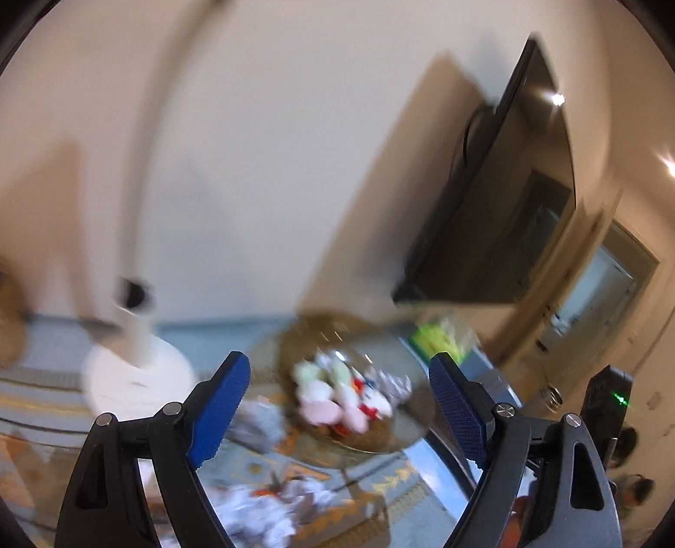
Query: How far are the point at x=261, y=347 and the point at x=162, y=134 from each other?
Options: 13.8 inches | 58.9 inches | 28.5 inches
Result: 13.8 inches
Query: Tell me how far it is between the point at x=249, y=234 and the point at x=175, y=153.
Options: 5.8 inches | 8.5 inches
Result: 5.8 inches
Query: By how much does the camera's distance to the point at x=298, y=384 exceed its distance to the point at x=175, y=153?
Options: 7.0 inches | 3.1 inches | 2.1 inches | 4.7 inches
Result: 4.7 inches
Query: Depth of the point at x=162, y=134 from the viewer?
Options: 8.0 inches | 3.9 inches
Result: 8.0 inches
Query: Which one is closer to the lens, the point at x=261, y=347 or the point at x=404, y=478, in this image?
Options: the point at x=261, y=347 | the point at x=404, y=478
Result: the point at x=404, y=478
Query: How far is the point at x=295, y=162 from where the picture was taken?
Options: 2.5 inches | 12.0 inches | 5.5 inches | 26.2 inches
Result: 12.0 inches
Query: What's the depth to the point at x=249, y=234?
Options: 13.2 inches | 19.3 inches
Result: 13.2 inches
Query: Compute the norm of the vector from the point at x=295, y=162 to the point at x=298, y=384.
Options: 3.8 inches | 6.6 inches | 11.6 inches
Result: 11.6 inches
